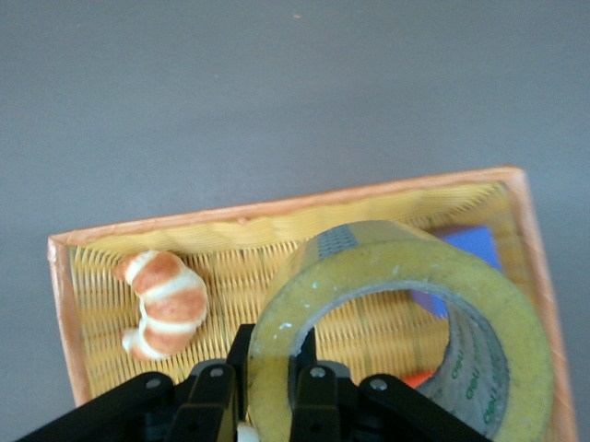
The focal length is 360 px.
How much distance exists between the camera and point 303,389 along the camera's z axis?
0.355 feet

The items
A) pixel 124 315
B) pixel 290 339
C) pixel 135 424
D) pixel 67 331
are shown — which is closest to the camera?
pixel 135 424

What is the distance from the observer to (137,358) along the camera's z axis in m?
0.320

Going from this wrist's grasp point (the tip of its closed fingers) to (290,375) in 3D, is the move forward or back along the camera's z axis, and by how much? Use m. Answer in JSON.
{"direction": "back", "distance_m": 0.035}

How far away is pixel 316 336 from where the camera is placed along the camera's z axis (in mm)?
350

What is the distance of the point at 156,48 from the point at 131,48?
0.025 metres

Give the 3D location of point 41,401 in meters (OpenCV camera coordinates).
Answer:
(-0.260, 0.179, 0.359)

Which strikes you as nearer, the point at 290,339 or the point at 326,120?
the point at 290,339

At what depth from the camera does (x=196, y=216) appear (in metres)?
0.290

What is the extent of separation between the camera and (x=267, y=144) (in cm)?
35.1

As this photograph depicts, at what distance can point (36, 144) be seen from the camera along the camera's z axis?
0.352 metres

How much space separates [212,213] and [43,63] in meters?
0.244

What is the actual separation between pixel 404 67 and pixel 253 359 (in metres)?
0.323

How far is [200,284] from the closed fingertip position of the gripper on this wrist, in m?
0.173

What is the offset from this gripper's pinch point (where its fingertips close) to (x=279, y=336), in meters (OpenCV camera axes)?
(0.004, -0.022, -0.037)

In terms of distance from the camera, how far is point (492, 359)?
134 mm

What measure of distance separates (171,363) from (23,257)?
183 mm

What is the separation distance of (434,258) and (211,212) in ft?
0.682

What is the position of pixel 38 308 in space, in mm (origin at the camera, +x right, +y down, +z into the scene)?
(-262, 84, 356)

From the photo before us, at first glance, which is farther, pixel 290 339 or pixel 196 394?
pixel 290 339

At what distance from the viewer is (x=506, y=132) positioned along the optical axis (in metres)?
0.350

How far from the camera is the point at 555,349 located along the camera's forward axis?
0.939 ft

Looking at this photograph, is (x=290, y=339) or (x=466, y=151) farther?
(x=466, y=151)

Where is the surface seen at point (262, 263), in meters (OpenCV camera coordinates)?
(-0.035, 0.038, 0.351)

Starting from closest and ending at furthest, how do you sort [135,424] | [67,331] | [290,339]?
[135,424], [290,339], [67,331]

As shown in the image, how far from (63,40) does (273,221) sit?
28.1cm

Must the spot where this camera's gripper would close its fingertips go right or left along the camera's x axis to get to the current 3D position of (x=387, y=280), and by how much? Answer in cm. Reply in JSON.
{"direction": "right", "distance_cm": 4.1}
